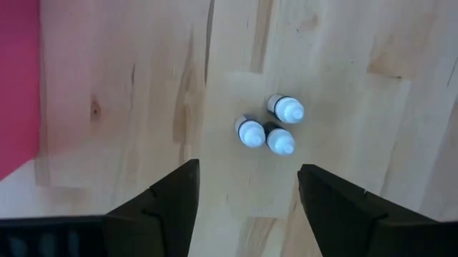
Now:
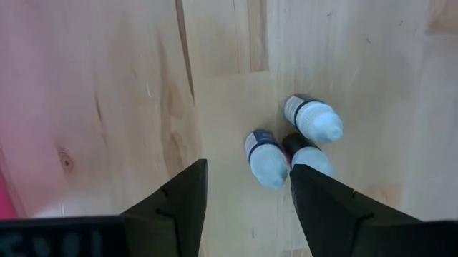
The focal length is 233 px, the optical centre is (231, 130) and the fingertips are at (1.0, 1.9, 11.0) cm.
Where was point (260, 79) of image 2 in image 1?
[255, 79]
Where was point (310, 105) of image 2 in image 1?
[285, 98]
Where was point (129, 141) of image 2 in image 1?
[150, 105]
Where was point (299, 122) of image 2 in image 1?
[277, 109]
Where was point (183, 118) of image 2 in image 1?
[194, 94]
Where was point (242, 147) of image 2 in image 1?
[234, 124]
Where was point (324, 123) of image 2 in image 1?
[292, 108]
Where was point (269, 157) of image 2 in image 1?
[252, 130]
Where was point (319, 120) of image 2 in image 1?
[289, 107]
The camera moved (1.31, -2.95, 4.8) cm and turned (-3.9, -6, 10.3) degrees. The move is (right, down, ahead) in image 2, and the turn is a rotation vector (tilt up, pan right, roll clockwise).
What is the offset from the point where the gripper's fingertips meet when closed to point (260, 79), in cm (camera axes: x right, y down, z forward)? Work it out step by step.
Match in image 1: (255, 79)
Lens distortion: small
With the camera's turn undone = (255, 79) rotated by (3.9, 6, -10.3) degrees = (269, 55)
Shift in y = 55 - 79 = -24 px
Pixels from centre = 55 - 130 = -75 px
Depth = (focal length * move down - pixels from centre * move ahead) / shift = (233 * (-2.95) - (-75) * 4.8) / (-24) = (-687.35 - (-360)) / (-24) = -327.35 / (-24) = 13.6 cm
Right of the camera = (x - centre x) * depth / focal length = (260 - 231) * 13.6 / 233 = 1.7 cm
Down from the camera = (y - centre y) * depth / focal length = (79 - 130) * 13.6 / 233 = -3.0 cm
From the fingertips = (right, down, depth) - fingertips = (1.7, -3.0, 13.6) - (1.0, 1.9, 11.0) = (0.7, -4.9, 2.6) cm
Between the fingers? no
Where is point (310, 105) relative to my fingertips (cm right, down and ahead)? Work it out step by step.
Match in image 1: (285, 98)
Lens distortion: small
With the camera's turn undone = (285, 98) rotated by (3.9, 6, -10.3) degrees = (304, 69)
Shift in y = 69 - 105 = -36 px
Pixels from centre = 69 - 130 = -61 px
Depth = (focal length * move down - pixels from centre * move ahead) / shift = (233 * (-2.95) - (-61) * 4.8) / (-36) = (-687.35 - (-292.8)) / (-36) = -394.55 / (-36) = 11.0 cm
Right of the camera = (x - centre x) * depth / focal length = (310 - 231) * 11.0 / 233 = 3.7 cm
Down from the camera = (y - centre y) * depth / focal length = (105 - 130) * 11.0 / 233 = -1.2 cm
From the fingertips = (right, down, depth) - fingertips = (3.7, -1.2, 11.0) - (1.0, 1.9, 11.0) = (2.7, -3.1, 0.0) cm
Between the fingers? no
